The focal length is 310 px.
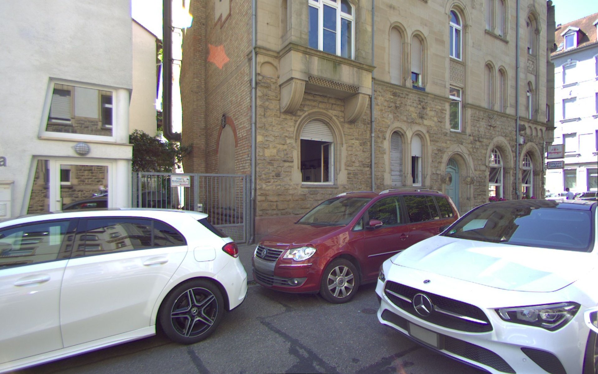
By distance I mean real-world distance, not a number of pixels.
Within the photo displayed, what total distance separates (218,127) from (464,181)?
1131 centimetres

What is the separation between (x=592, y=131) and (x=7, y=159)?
4310cm

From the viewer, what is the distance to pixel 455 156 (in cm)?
1427

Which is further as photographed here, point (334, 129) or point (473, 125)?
point (473, 125)

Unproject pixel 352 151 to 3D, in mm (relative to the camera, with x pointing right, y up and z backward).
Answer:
(1764, 1255, -10565)

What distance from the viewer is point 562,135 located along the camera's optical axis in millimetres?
32765

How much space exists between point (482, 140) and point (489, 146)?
72 centimetres

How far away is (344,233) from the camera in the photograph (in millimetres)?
4520

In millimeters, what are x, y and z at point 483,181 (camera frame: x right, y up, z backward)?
(8969, 352, -15098)

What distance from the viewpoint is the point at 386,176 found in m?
11.5

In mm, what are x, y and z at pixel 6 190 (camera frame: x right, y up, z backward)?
(-5592, -31, -5814)

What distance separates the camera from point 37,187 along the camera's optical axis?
28.1 feet

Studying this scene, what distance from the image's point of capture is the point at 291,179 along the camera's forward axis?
9.36 meters

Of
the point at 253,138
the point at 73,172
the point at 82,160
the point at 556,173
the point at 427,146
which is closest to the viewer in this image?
the point at 82,160

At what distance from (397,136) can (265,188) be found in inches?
243

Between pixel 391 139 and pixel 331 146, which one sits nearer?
pixel 331 146

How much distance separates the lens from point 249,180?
341 inches

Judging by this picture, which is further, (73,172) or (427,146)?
(427,146)

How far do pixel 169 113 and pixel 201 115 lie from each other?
5.63m

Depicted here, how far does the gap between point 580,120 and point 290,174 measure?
36.9m

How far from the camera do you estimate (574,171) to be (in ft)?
105

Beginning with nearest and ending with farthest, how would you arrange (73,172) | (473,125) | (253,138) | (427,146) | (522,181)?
(253,138), (73,172), (427,146), (473,125), (522,181)

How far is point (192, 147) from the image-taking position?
13.1 metres
